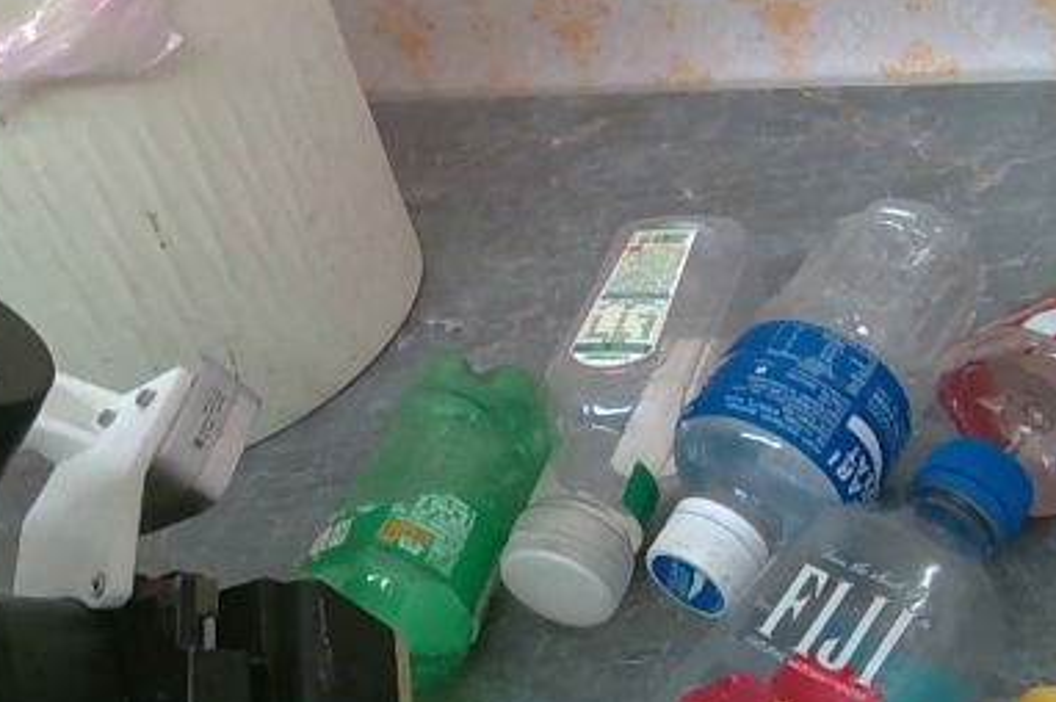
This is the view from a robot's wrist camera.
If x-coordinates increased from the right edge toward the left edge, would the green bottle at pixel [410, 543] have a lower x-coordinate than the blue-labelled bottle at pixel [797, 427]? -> no
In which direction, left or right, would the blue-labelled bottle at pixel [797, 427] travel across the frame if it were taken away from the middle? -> right
